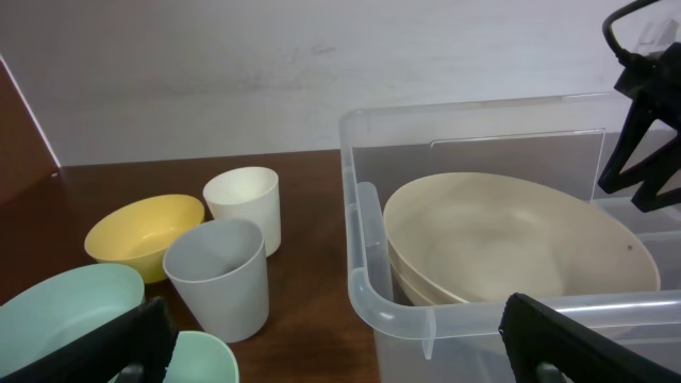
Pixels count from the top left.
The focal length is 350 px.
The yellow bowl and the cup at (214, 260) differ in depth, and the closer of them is the cup.
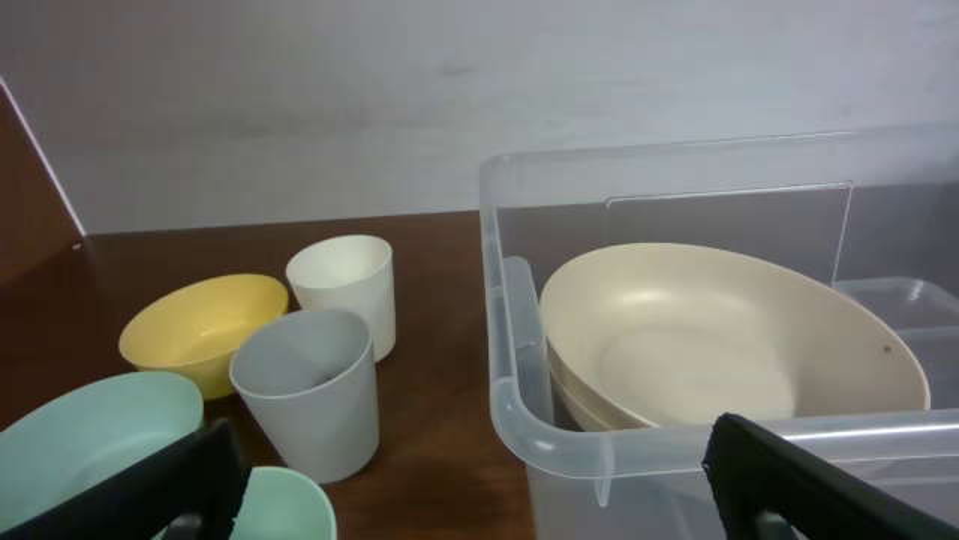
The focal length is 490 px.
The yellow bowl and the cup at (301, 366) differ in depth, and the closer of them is the cup.
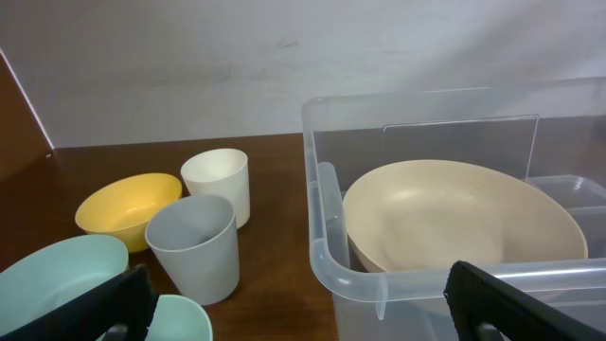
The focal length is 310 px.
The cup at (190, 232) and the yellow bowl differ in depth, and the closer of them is the cup.
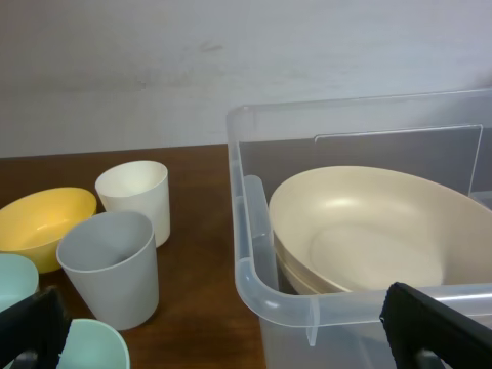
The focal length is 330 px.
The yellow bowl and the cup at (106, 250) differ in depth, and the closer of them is the cup.
